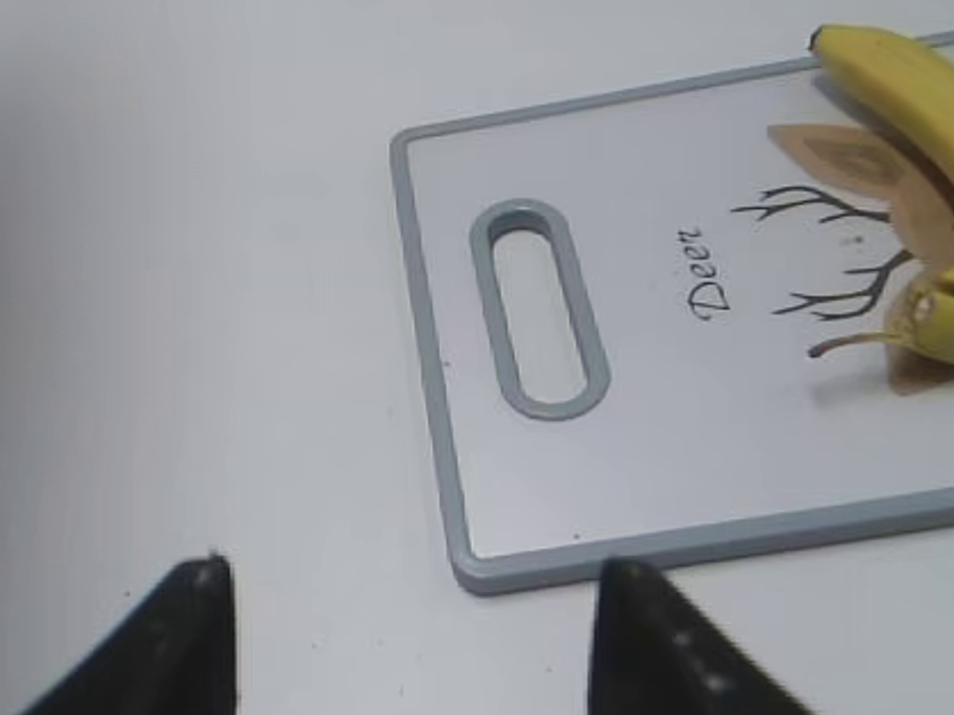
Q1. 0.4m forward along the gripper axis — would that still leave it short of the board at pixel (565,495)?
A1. No.

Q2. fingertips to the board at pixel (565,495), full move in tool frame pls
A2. Right by 0.056m, down by 0.109m, forward by 0.228m.

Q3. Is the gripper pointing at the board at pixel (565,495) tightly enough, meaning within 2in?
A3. No.

